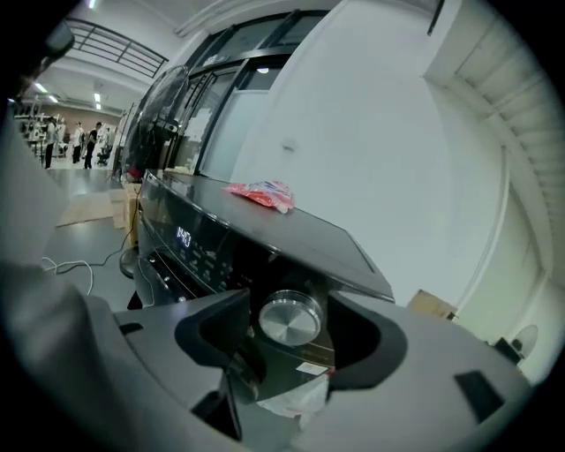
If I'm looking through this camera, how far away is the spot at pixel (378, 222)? 73.4 cm.
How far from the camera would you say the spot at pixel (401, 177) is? 64.9 cm.
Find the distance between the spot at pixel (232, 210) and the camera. 16.5 cm.
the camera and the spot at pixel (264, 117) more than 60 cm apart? Yes.
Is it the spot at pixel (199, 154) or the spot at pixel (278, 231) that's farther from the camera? The spot at pixel (199, 154).
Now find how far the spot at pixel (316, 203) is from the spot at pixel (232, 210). 74.4 cm.
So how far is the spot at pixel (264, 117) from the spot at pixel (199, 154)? 112.2 cm.
